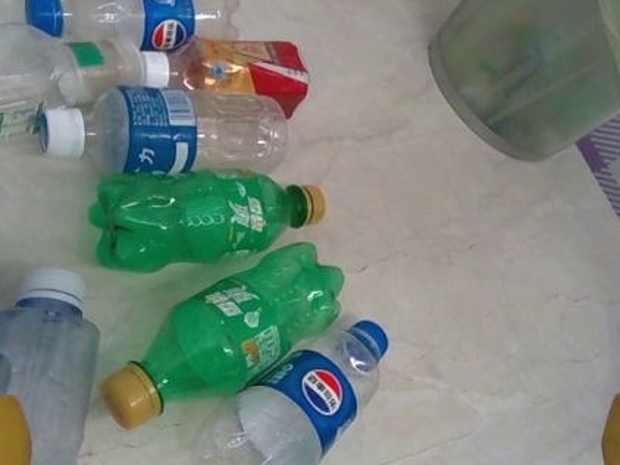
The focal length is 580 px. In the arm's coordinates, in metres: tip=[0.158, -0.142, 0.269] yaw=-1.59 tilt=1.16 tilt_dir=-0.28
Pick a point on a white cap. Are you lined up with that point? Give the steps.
White cap: pixel (52, 283)
Going straight down, the gripper lands: below the image
Gap right in the image ≈ -0.030 m
Gap up in the image ≈ 0.119 m
Image right, in the arm's axes = (cos(yaw), sin(yaw)) = (cos(-1.59), sin(-1.59)) = (-0.019, -1.000)
Image up, in the arm's axes = (-sin(yaw), cos(yaw)) = (1.000, -0.019)
Move = gap right × image right + gap up × image up = -0.030 × (-0.019, -1.000) + 0.119 × (1.000, -0.019) = (0.120, 0.028) m
Goal = tip + move = (0.158, -0.142) + (0.120, 0.028) = (0.278, -0.114) m
Distance to move = √(0.120² + 0.028²) = 0.123 m
Lined up (within 0.02 m)? 0.123 ≥ 0.02, so no
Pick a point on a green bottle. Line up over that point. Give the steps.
Green bottle: pixel (228, 332)
Going straight down, the gripper lands: below the image
Gap right in the image ≈ 0.062 m
Gap up in the image ≈ 0.106 m
Image right, in the arm's axes = (cos(yaw), sin(yaw)) = (cos(-1.59), sin(-1.59)) = (-0.019, -1.000)
Image up, in the arm's axes = (-sin(yaw), cos(yaw)) = (1.000, -0.019)
Move = gap right × image right + gap up × image up = 0.062 × (-0.019, -1.000) + 0.106 × (1.000, -0.019) = (0.105, -0.064) m
Goal = tip + move = (0.158, -0.142) + (0.105, -0.064) = (0.263, -0.206) m
Distance to move = √(0.105² + (-0.064)²) = 0.123 m
Lined up before moving (within 0.02 m)? 0.123 ≥ 0.02, so no
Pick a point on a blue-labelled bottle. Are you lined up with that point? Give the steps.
Blue-labelled bottle: pixel (153, 15)
Going straight down, the gripper lands: below the image
Gap right in the image ≈ -0.016 m
Gap up in the image ≈ 0.339 m
Image right, in the arm's axes = (cos(yaw), sin(yaw)) = (cos(-1.59), sin(-1.59)) = (-0.019, -1.000)
Image up, in the arm's axes = (-sin(yaw), cos(yaw)) = (1.000, -0.019)
Move = gap right × image right + gap up × image up = -0.016 × (-0.019, -1.000) + 0.339 × (1.000, -0.019) = (0.339, 0.010) m
Goal = tip + move = (0.158, -0.142) + (0.339, 0.010) = (0.497, -0.132) m
Distance to move = √(0.339² + 0.010²) = 0.339 m
Lined up (within 0.02 m)? 0.339 ≥ 0.02, so no
